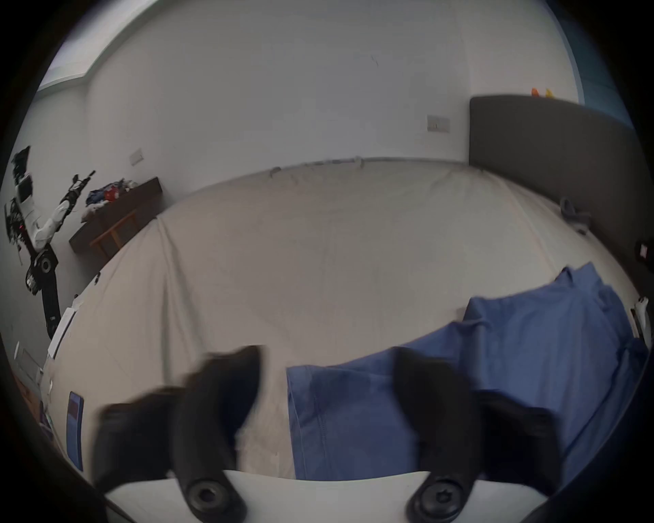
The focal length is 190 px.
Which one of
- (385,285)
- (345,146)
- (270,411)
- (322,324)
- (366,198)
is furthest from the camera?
(345,146)

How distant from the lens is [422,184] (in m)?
0.57

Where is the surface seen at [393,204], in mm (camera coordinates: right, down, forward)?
(163, -142, 441)

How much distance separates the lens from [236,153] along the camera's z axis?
3.261ft

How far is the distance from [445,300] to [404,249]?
0.377ft

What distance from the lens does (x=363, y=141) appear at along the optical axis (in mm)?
992

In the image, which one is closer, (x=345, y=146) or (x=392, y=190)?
(x=392, y=190)

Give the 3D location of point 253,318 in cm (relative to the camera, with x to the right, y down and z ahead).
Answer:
(-8.9, 6.8, 21.7)

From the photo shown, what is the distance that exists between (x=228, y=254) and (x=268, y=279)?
0.13 m

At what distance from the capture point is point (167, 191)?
1.08 m

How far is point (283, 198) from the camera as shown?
57.0cm

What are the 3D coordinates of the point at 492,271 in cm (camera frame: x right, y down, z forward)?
(24.8, 1.4, 22.1)

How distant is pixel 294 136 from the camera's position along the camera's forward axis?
0.97 meters

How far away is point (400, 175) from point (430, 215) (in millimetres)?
387

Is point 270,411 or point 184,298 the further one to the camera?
point 184,298

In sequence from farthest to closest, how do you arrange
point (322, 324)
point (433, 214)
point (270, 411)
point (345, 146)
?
point (345, 146), point (433, 214), point (322, 324), point (270, 411)

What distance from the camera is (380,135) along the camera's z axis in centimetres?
96.9

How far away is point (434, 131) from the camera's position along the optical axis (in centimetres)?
92.4

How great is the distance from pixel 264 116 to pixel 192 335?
1.17 meters

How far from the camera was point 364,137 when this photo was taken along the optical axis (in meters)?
0.98

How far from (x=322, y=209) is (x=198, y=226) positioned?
0.38 meters

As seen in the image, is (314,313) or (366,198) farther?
(366,198)

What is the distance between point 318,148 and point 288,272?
3.309 feet
